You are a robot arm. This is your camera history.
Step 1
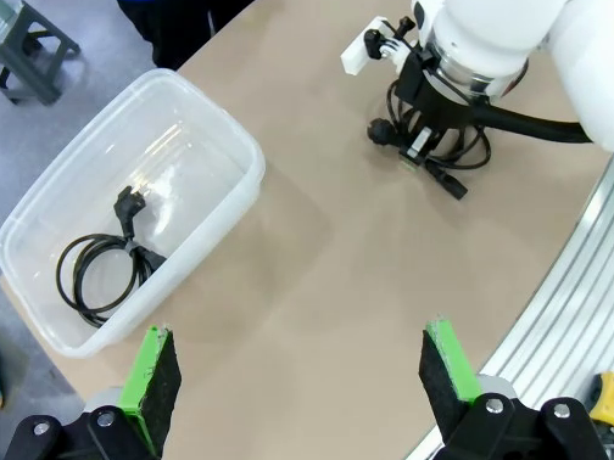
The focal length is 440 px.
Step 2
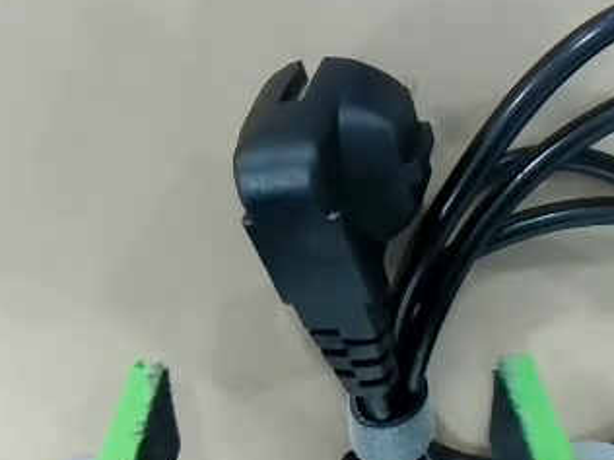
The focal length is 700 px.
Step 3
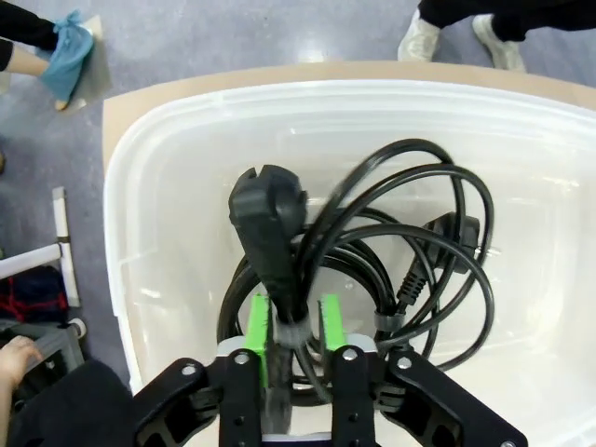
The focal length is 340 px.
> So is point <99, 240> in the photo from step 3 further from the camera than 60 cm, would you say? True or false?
true
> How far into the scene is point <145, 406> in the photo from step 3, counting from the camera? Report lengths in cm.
roughly 8.0 cm
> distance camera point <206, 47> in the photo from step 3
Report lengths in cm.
roughly 105.5 cm
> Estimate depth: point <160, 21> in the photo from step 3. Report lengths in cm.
roughly 104.9 cm
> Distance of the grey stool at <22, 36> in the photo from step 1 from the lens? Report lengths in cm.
roughly 136.8 cm
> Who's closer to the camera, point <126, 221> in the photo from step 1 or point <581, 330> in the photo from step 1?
point <126, 221> in the photo from step 1
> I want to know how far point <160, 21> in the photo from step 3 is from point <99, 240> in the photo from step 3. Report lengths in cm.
roughly 89.5 cm
